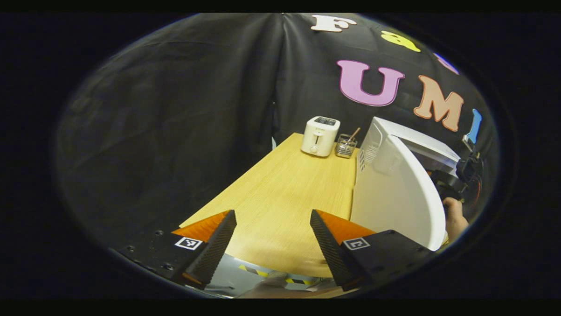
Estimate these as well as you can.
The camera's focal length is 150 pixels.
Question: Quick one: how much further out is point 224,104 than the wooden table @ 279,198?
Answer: The distance from the camera to point 224,104 exceeds that to the wooden table @ 279,198 by 0.115 m.

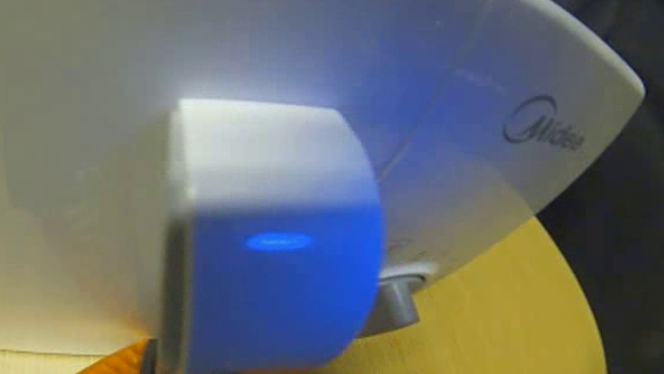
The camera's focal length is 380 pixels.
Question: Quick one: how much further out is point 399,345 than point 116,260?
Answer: The distance from the camera to point 399,345 exceeds that to point 116,260 by 0.181 m.

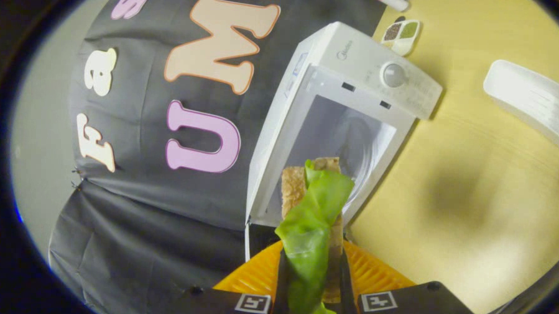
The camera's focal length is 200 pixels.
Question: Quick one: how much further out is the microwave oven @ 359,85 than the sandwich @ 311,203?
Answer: The distance from the camera to the microwave oven @ 359,85 exceeds that to the sandwich @ 311,203 by 0.154 m.

